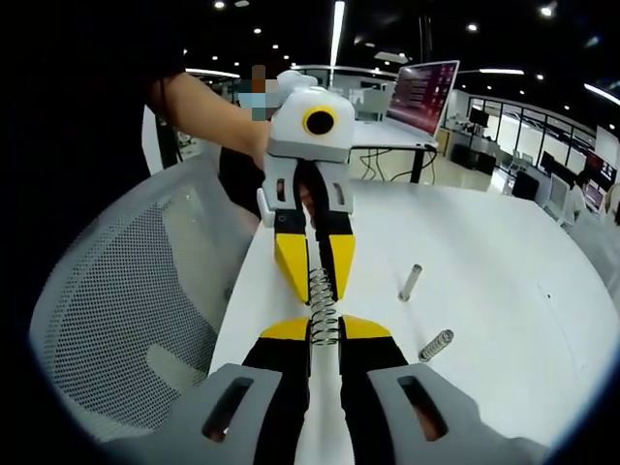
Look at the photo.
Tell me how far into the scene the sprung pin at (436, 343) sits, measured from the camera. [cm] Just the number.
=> 15.6
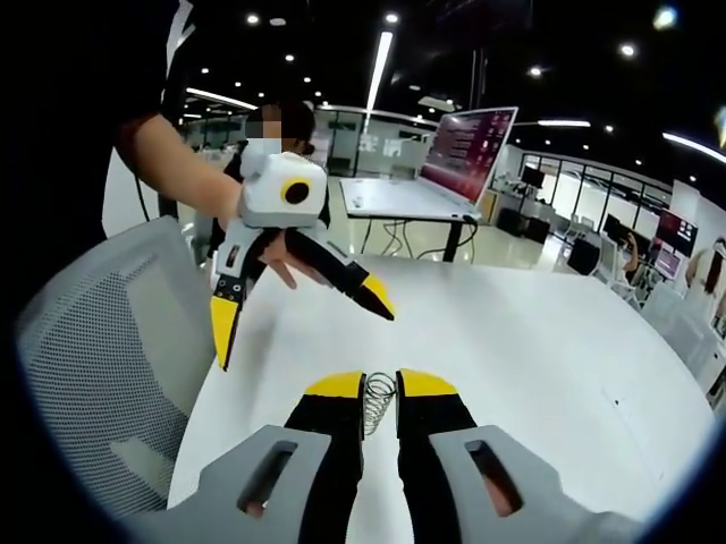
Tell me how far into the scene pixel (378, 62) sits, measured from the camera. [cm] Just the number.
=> 290.0
